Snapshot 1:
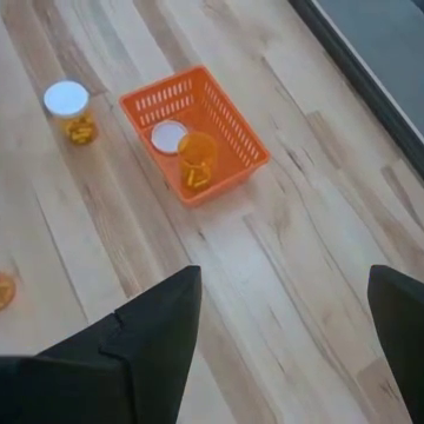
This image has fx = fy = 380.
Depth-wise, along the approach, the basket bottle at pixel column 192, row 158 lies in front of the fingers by 12.7 in.
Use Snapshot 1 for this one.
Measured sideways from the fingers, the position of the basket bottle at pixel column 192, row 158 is 3.0 in to the left.
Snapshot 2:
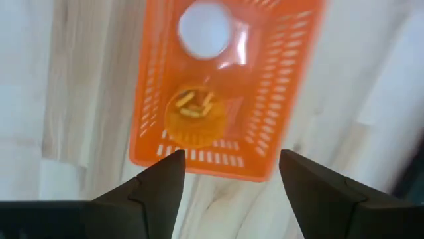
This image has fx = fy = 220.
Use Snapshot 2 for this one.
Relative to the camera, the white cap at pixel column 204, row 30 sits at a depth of 7.2 in.
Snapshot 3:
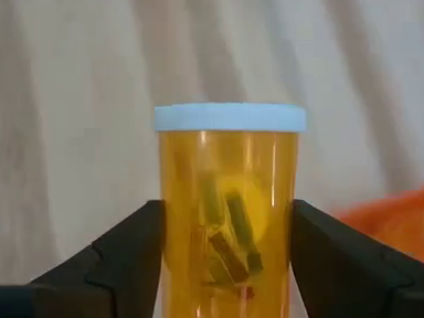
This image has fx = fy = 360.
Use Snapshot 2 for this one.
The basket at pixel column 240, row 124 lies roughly 4.3 in from the fingertips.
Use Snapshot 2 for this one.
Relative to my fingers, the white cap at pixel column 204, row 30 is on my left.
